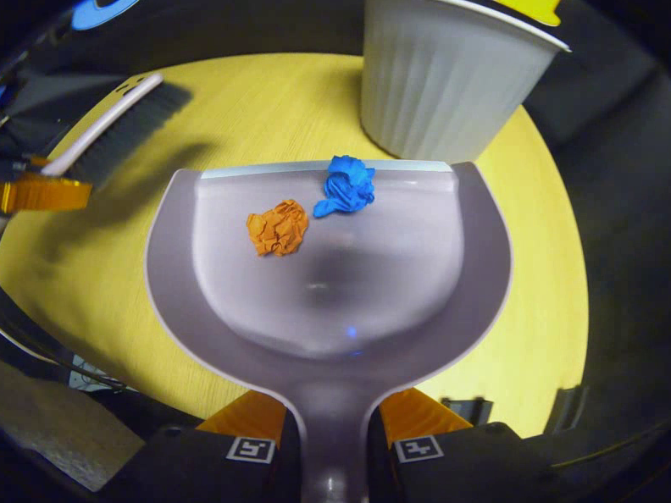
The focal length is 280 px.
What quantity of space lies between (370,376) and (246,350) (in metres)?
0.07

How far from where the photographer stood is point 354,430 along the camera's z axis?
88 mm

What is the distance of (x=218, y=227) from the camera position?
0.604ft

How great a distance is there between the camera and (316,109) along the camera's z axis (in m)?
0.35

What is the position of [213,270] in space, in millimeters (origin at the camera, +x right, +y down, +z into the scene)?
(-84, 15, 175)

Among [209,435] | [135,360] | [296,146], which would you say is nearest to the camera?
[209,435]

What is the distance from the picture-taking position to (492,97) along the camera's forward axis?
0.16 m

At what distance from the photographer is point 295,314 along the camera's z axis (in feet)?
0.54

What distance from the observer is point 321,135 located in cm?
32.7

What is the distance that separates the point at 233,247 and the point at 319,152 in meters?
0.20

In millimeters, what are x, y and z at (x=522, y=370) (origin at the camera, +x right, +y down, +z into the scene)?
(197, 141, 209)

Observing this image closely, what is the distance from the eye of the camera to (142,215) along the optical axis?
277mm

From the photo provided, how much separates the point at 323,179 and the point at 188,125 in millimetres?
327

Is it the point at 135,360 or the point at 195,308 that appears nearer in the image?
the point at 195,308

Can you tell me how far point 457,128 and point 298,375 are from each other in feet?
0.85

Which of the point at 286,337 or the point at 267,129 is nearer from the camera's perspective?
the point at 286,337

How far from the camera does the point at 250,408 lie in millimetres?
96

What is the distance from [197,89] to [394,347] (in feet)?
1.94

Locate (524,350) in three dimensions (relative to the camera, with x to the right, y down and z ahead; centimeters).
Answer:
(20.0, 11.7, 21.8)

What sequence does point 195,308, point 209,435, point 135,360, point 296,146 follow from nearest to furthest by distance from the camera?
point 209,435, point 195,308, point 135,360, point 296,146

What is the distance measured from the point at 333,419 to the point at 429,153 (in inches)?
11.10

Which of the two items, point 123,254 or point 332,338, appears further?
point 123,254

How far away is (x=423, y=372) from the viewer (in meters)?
0.12
